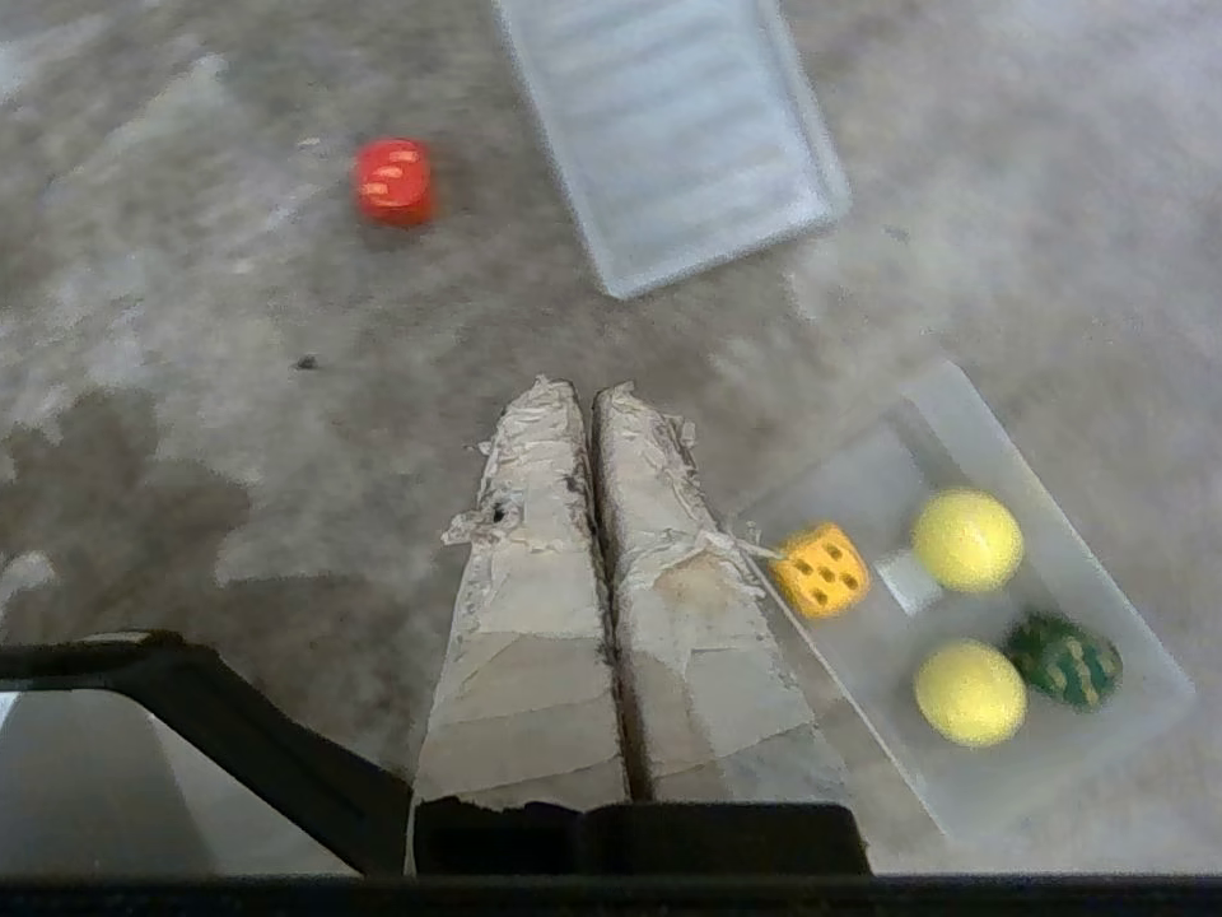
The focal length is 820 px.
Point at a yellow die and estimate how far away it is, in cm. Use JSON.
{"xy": [819, 571], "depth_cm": 53.8}
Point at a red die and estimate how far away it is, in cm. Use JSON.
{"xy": [392, 181], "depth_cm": 55.5}
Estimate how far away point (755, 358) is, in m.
0.591
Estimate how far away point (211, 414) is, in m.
0.623
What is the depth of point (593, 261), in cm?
59.5
